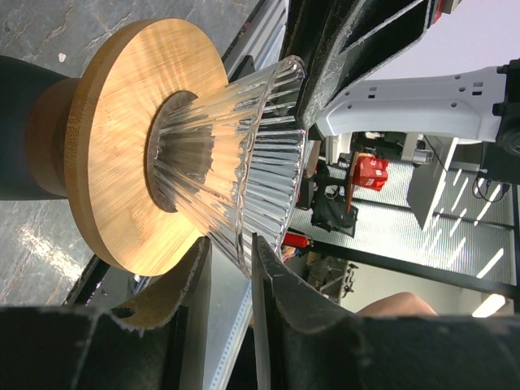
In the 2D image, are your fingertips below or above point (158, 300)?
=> Above.
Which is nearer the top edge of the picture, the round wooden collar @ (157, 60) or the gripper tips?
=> The round wooden collar @ (157, 60).
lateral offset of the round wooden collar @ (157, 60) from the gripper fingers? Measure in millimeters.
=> 29 millimetres to the left.
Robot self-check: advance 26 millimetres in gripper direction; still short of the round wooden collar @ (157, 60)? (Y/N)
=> Y.
